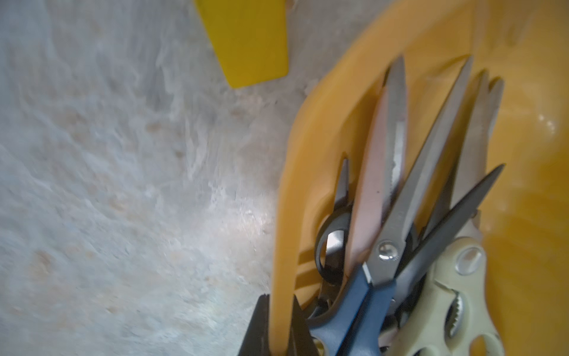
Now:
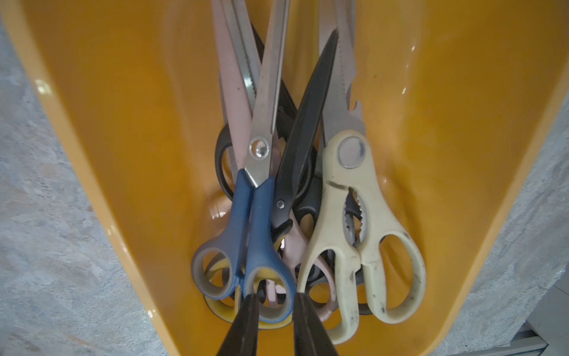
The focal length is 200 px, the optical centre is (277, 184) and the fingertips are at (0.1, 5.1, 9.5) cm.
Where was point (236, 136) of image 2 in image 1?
[360, 231]
